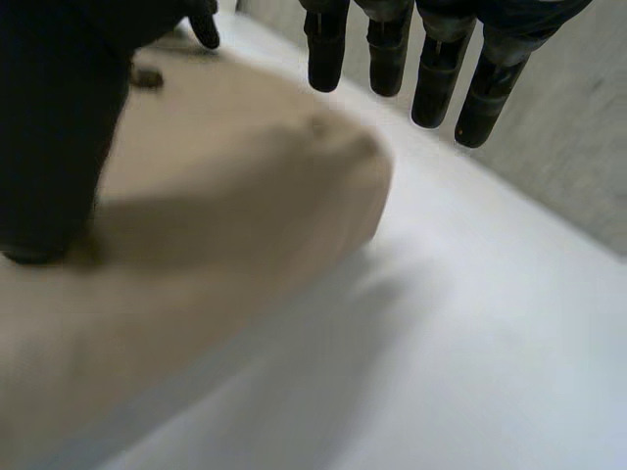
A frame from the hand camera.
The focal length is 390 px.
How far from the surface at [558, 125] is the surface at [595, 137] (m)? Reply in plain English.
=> The direct distance between the surface at [595, 137] and the surface at [558, 125] works out to 0.042 m.
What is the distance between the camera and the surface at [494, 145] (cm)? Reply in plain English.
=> Seen from the camera, the surface at [494, 145] lies at a depth of 54.1 cm.
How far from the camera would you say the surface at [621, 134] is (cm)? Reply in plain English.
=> Measured from the camera, the surface at [621, 134] is 44.6 cm away.
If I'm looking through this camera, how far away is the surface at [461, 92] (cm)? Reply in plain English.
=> The estimated depth of the surface at [461, 92] from the camera is 55.5 cm.
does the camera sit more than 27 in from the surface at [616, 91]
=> nope
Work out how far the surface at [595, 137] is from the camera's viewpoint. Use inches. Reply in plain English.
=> Measured from the camera, the surface at [595, 137] is 18.2 in away.
